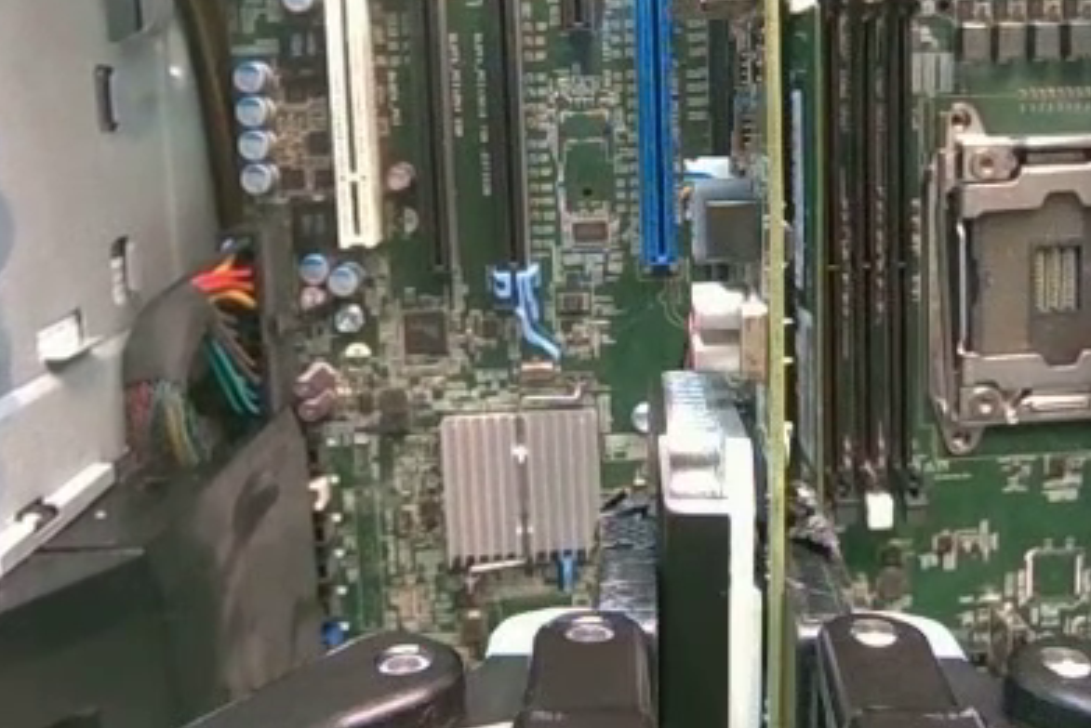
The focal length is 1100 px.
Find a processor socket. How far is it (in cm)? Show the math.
Position in the image: (1056, 232)
Endpoints: (1049, 138), (1057, 419)
Size in the image = √((1057 − 1049)² + (419 − 138)²) = 281 px
Real size ≈ 8.2 cm
Depth = focal length × real size ÷ size in the image = 1100 × 8.2 ÷ 281 = 32.1 cm
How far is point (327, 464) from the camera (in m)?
0.31
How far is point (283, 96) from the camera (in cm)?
30.0
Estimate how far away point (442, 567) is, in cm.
31.8
